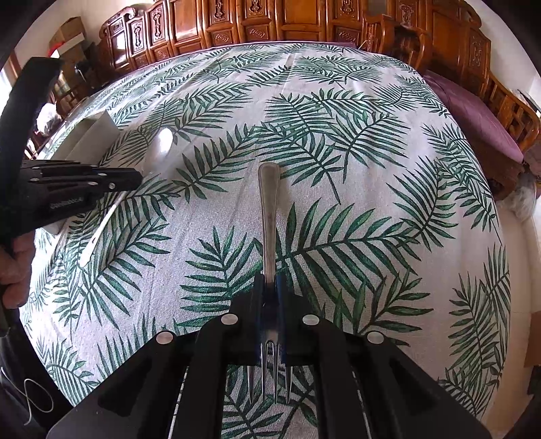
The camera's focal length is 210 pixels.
How far off is the fork located at (268,209) from whoever took this picture? Answer in a sentence. -> As far as I can tell, the fork located at (268,209) is 15.5 centimetres from the camera.
How much distance lies between the surface at (230,199) and the fork located at (268,209), point to point? Answer in a sentence. -> The surface at (230,199) and the fork located at (268,209) sit about 3.3 centimetres from each other.
How much distance lies between the surface at (305,396) and the surface at (356,147), point to point? Answer in a sentence. -> The segment joining the surface at (305,396) and the surface at (356,147) has a length of 21.0 centimetres.
How far off is the surface at (374,71) from whoever took this picture? Answer in a sentence. -> In camera coordinates, the surface at (374,71) has a depth of 28.4 centimetres.
